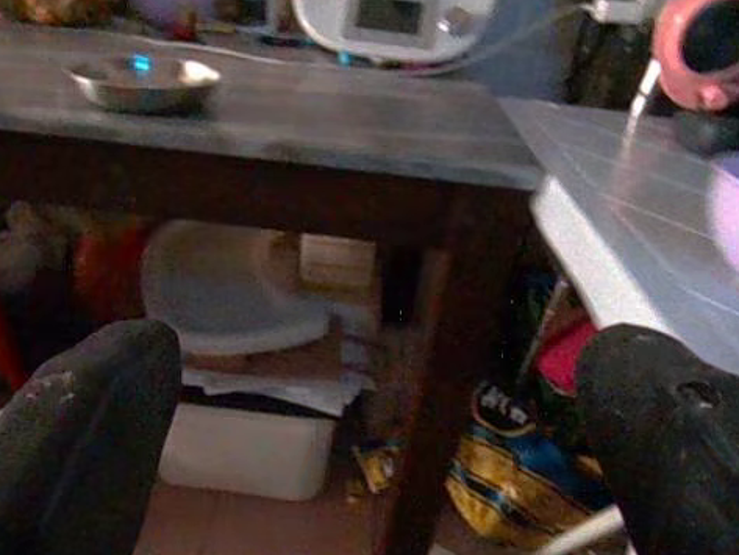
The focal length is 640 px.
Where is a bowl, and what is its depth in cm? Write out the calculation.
Pixel: (157, 93)
Edges: (77, 84), (217, 84)
Apparent size = 217 - 77 = 140 px
Physical size: about 12.1 cm
Depth = focal length * physical size / apparent size = 640 * 12.1 / 140 = 55.3 cm
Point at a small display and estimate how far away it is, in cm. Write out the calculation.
Pixel: (378, 14)
Edges: (358, 11), (420, 18)
Apparent size = sqrt((420 - 358)^2 + (18 - 11)^2) = 62 px
Physical size: about 8.3 cm
Depth = focal length * physical size / apparent size = 640 * 8.3 / 62 = 85.7 cm
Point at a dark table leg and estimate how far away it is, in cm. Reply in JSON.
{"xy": [489, 219], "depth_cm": 55.6}
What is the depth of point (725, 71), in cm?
74.0
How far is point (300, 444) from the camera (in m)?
1.01
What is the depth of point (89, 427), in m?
0.07
